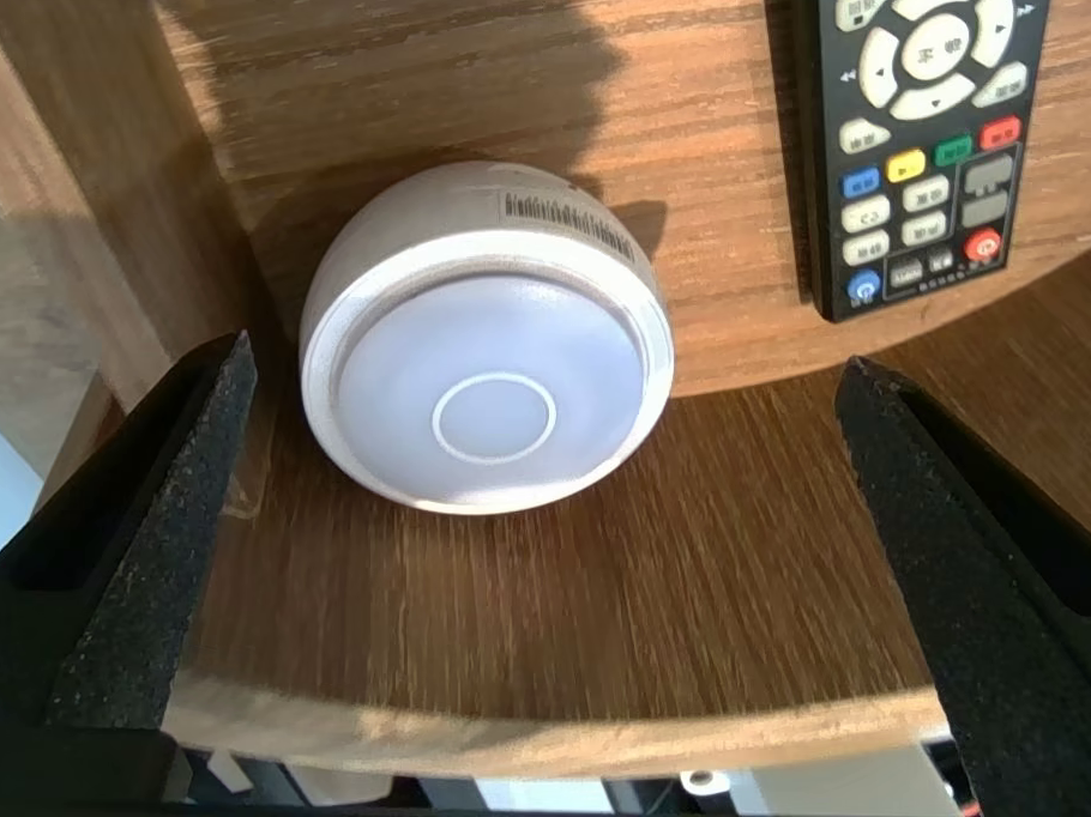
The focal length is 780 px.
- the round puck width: 76 mm
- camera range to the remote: 173 mm
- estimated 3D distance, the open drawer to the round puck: 70 mm
